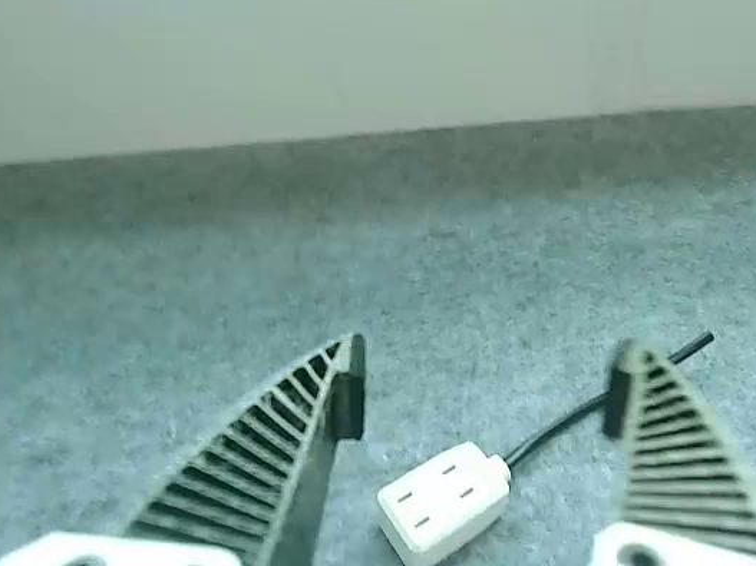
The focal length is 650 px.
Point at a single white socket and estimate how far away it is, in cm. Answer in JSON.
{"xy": [445, 497], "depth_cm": 23.8}
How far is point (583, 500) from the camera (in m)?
0.260
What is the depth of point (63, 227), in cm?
39.4
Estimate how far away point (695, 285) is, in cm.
36.1
